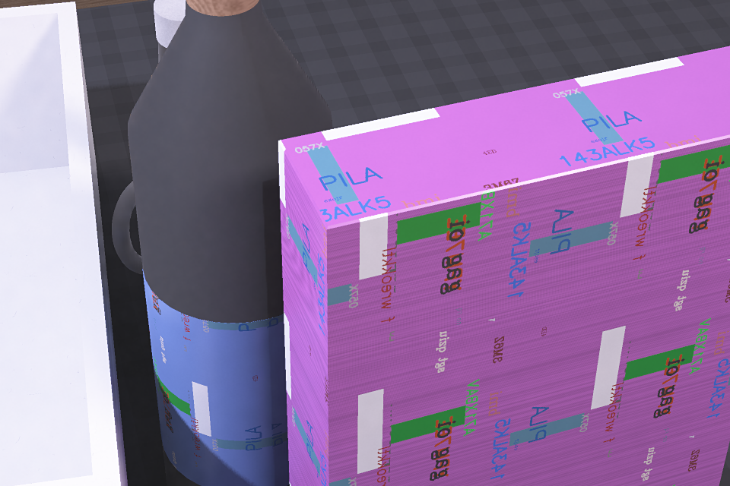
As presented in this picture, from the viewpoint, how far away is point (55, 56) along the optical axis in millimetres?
957

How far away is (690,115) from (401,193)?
125 mm

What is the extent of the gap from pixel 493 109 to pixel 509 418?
0.136 meters

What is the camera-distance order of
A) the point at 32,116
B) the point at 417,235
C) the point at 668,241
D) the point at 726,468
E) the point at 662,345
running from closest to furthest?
the point at 417,235
the point at 668,241
the point at 662,345
the point at 726,468
the point at 32,116

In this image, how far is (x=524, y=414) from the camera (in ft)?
2.146

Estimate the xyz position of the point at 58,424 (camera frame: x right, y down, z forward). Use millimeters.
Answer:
(-167, 99, 836)

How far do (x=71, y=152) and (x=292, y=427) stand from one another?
0.771ft

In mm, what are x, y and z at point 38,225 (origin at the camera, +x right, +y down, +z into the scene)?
(-205, -11, 965)

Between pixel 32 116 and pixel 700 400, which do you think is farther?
pixel 32 116

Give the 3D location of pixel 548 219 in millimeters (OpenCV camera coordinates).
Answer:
(70, -9, 585)

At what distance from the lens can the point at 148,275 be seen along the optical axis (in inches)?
27.16

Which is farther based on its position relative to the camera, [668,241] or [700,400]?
[700,400]

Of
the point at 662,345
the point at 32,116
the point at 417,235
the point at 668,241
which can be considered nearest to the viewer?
the point at 417,235

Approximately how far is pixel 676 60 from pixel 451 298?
141mm

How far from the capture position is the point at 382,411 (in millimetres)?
620

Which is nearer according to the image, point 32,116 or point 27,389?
point 27,389

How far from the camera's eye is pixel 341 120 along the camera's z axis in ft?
3.477

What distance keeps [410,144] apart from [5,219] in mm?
456

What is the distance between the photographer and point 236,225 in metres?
0.642

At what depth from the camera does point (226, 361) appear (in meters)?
0.693

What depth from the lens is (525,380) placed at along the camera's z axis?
64.0cm

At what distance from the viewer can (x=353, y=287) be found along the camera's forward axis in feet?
1.871

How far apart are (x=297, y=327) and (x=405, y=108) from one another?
46.6 centimetres
